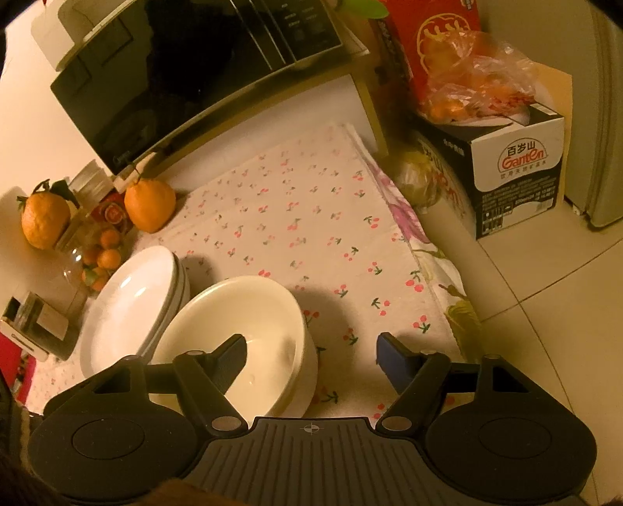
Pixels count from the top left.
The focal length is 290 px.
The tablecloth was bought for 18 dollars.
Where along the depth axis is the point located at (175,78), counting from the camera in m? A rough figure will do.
0.32 m.
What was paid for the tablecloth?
18 dollars
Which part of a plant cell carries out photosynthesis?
The chloroplast
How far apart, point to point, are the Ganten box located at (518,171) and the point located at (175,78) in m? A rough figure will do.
0.60 m.
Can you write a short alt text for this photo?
A black gripper reaches toward a white bowl and plates on a table with a cherry-patterned cloth, with oranges nearby.
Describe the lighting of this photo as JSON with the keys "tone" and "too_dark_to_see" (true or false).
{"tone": "warm, yellowish", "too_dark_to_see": false}
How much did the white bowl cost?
I can't tell what the bowl cost from a photo.
